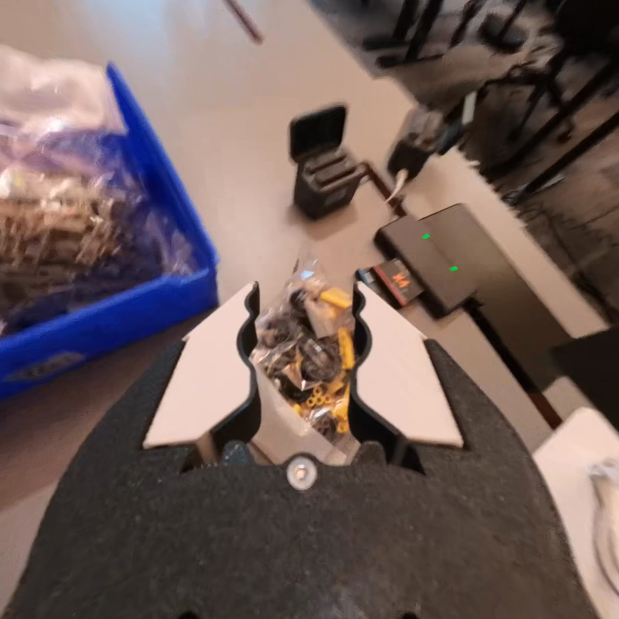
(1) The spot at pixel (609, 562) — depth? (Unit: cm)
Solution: It's 24.2 cm away.
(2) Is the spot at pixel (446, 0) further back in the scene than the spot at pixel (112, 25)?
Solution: Yes.
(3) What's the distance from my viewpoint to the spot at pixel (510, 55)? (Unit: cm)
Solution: About 207.8 cm from the camera.
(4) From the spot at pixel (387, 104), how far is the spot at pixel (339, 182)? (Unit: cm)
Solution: I'd say 26.5 cm.
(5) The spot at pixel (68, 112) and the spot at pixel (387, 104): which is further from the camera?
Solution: The spot at pixel (387, 104), I'd say.
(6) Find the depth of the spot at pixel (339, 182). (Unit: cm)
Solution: Somewhere near 29.0 cm.
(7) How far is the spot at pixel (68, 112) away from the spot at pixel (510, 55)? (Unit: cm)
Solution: 319.7 cm
